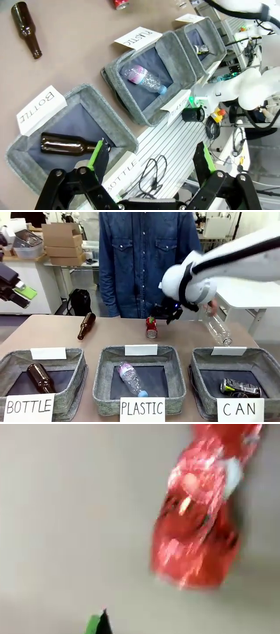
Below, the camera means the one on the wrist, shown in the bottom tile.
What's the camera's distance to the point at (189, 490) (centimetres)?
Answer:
Around 20.3 centimetres
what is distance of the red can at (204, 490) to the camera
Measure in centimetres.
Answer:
Around 19.9 centimetres
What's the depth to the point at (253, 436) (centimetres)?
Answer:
Around 19.2 centimetres
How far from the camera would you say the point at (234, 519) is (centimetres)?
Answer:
Around 21.6 centimetres
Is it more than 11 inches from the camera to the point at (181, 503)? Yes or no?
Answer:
No
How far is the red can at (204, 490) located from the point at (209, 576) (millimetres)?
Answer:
Around 56 millimetres
